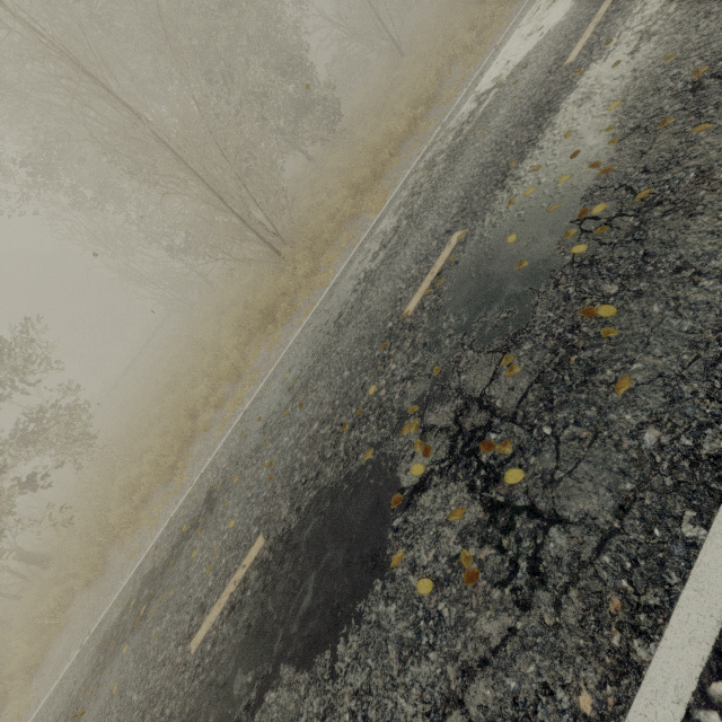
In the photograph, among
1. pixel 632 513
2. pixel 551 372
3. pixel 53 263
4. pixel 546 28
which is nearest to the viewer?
pixel 632 513

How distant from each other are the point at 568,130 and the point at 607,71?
1.05m

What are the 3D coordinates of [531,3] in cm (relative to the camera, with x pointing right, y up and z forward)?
(432, 903, 912)

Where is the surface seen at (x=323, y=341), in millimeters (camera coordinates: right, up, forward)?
(-699, 365, 6676)

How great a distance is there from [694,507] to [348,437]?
125 inches

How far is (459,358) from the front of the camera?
3.88 meters

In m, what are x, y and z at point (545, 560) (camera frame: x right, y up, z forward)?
(1.22, -1.32, 2.39)

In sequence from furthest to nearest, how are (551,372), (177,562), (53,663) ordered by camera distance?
(53,663) > (177,562) > (551,372)

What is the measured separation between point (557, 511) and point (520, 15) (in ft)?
40.7

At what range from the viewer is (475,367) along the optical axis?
3.67m

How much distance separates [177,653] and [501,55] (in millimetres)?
12862

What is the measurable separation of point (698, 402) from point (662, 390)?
20cm

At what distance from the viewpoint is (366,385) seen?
482 centimetres

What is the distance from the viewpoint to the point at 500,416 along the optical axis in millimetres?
3176

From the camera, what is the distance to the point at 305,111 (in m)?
17.4

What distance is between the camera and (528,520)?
102 inches

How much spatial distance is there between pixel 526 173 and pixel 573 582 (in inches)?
191

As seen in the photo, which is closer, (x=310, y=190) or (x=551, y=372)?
(x=551, y=372)

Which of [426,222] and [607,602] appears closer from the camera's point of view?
[607,602]

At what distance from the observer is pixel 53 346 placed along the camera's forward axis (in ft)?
42.4

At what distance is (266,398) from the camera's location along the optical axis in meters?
7.15

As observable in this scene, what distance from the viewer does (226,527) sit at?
17.7ft
